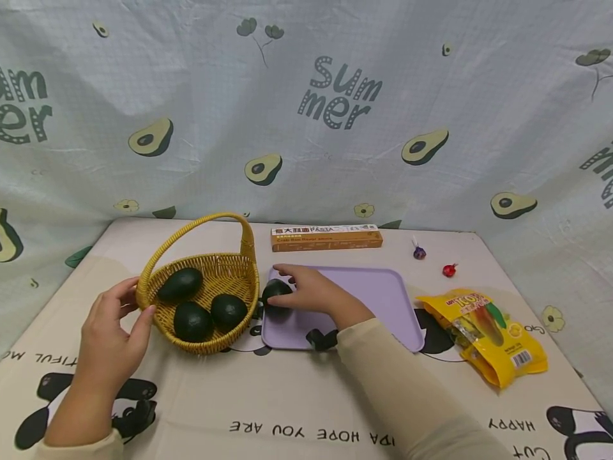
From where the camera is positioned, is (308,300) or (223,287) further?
(223,287)

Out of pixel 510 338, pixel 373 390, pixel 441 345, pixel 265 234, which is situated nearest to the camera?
pixel 373 390

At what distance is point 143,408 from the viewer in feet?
1.329

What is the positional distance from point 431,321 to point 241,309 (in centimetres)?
40.2

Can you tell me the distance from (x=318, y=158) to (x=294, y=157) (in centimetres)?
5.7

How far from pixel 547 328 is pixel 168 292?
2.434ft

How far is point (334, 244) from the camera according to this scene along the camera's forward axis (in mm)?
755

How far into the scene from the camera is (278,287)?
1.939ft

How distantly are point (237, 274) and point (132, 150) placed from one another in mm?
356

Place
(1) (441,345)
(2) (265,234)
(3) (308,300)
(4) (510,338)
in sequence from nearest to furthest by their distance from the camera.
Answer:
(3) (308,300) < (4) (510,338) < (1) (441,345) < (2) (265,234)

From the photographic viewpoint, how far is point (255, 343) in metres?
0.550

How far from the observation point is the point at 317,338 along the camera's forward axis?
0.495m

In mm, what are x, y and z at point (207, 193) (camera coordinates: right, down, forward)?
(-252, -104, 765)

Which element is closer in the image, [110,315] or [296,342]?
[110,315]

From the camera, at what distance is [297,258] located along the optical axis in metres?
0.719

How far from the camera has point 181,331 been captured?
0.497 meters

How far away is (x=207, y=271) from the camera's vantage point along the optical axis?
0.641m

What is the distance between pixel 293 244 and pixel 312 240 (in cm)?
4.6

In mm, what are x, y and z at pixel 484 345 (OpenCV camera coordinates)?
(305, 221, 540)

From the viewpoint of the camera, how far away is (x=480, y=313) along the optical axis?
58.5cm

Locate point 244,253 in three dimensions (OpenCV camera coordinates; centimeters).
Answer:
(-12.5, 5.1, 60.8)

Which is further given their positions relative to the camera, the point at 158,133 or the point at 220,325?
the point at 158,133

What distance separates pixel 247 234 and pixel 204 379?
0.279 metres
